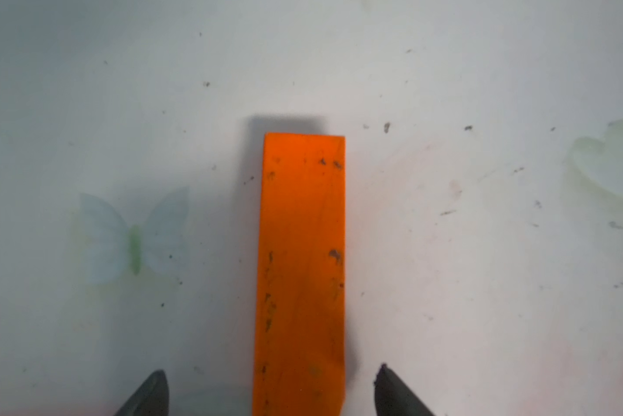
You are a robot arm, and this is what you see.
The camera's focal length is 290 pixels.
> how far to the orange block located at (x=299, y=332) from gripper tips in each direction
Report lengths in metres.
Right 0.008 m; up 0.014 m; forward 0.002 m.
